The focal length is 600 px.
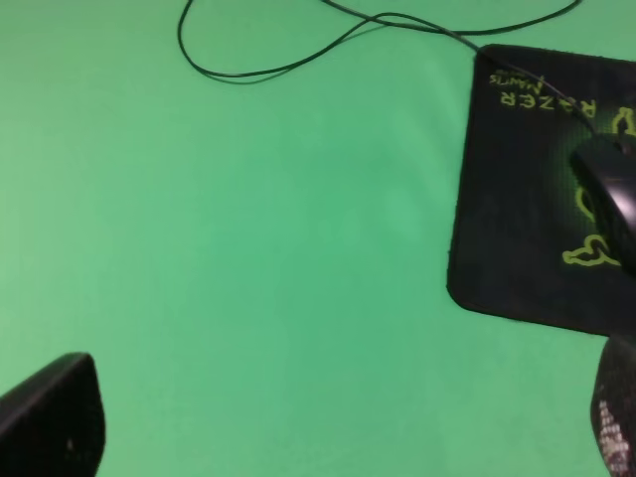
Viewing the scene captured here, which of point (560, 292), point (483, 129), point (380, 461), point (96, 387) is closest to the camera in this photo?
point (96, 387)

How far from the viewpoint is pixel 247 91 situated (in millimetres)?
474

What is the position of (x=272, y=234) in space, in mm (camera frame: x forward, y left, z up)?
(407, 34, 5)

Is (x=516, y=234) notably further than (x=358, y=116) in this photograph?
No

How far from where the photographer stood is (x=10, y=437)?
0.093m

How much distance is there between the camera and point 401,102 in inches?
18.44

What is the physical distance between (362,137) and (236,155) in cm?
9.5

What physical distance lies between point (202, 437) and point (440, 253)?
0.187 meters

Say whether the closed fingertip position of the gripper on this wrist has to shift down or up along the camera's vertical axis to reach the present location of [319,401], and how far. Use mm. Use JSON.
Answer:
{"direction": "down", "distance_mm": 62}

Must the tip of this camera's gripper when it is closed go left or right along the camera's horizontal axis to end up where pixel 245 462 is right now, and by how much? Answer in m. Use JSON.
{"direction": "left", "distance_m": 0.046}

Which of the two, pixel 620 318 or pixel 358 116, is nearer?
pixel 620 318

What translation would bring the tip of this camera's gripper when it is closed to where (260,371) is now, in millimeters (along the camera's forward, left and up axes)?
(234, 40, -47)

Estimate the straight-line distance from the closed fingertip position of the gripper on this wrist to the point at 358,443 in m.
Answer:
0.229

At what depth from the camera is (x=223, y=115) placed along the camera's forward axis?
46.2 centimetres

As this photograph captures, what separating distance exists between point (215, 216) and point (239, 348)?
3.89 inches

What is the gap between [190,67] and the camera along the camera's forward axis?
1.602 feet

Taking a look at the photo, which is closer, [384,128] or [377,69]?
[384,128]

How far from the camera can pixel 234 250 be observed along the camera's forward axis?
0.401 meters

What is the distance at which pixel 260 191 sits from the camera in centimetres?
42.6

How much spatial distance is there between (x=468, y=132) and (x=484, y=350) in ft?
0.559

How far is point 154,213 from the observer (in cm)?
41.6

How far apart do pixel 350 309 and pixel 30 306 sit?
0.655ft

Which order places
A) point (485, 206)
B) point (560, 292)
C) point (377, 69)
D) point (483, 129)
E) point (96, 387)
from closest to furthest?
1. point (96, 387)
2. point (560, 292)
3. point (485, 206)
4. point (483, 129)
5. point (377, 69)

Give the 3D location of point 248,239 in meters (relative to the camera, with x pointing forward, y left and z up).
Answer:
(0.405, 0.050, 0.001)

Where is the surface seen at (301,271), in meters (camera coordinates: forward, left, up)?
(0.392, 0.014, -0.020)

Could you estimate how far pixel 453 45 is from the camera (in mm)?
500

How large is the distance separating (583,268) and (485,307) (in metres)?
0.072
